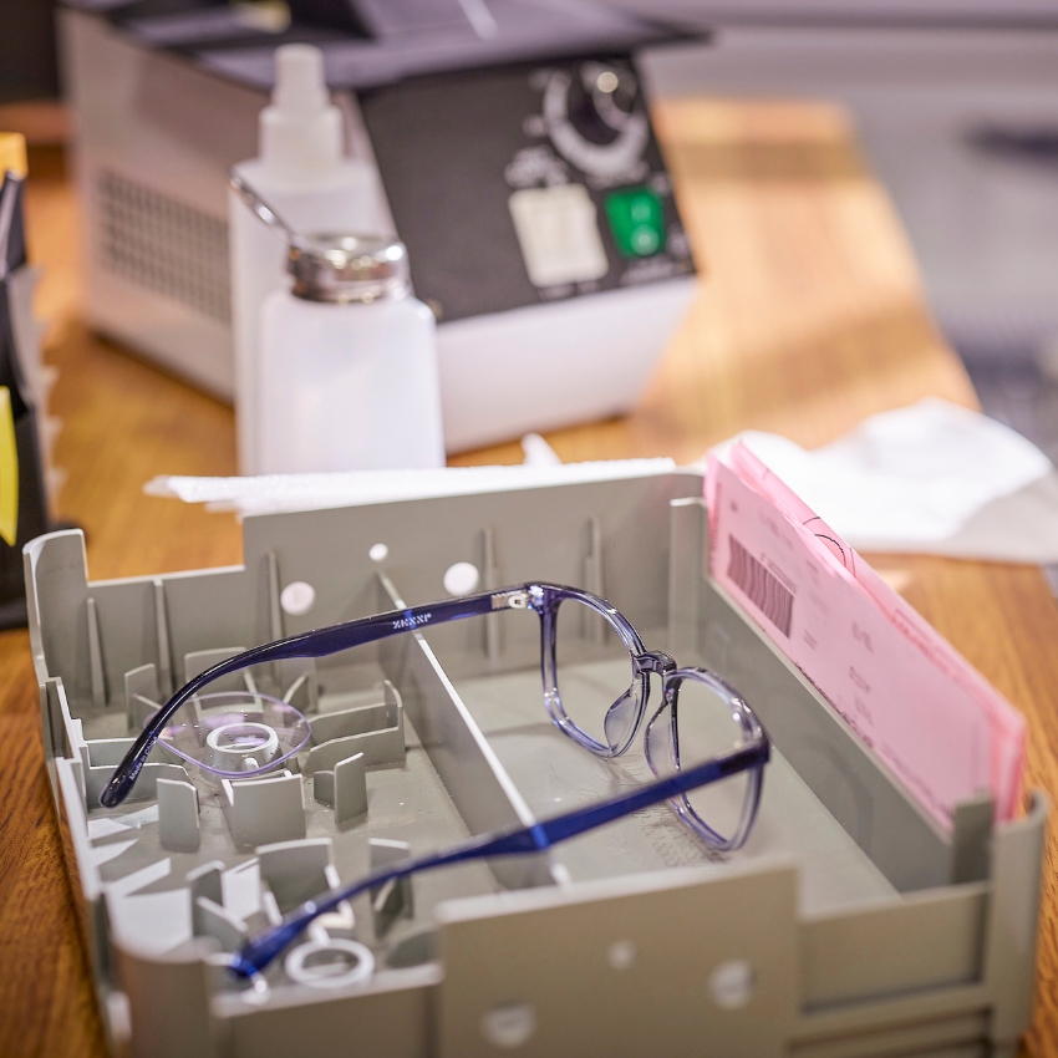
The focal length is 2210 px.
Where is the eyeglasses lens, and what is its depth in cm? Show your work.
Pixel: (700, 746)
Edges: (683, 680), (730, 840)
Size in pixels = √((730 − 683)² + (840 − 680)²) = 167 px
Physical size ≈ 4.4 cm
Distance from the camera = focal length × physical size / size in pixels = 2210 × 4.4 / 167 = 58.2 cm
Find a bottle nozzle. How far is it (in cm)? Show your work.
Pixel: (300, 116)
Edges: (298, 44), (301, 176)
Size in pixels = √((301 − 298)² + (176 − 44)²) = 132 px
Physical size ≈ 4.2 cm
Distance from the camera = focal length × physical size / size in pixels = 2210 × 4.2 / 132 = 70.3 cm
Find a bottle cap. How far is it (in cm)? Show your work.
Pixel: (349, 268)
Edges: (286, 265), (407, 269)
Size in pixels = √((407 − 286)² + (269 − 265)²) = 121 px
Physical size ≈ 3.6 cm
Distance from the camera = focal length × physical size / size in pixels = 2210 × 3.6 / 121 = 65.8 cm
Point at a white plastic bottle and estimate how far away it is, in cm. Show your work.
Pixel: (299, 201)
Edges: (239, 466), (321, 55)
Size in pixels = √((321 − 239)² + (466 − 55)²) = 419 px
Physical size ≈ 13.5 cm
Distance from the camera = focal length × physical size / size in pixels = 2210 × 13.5 / 419 = 71.2 cm
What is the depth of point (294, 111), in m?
0.702
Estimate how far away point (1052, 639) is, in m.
0.674
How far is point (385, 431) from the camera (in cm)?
67.4
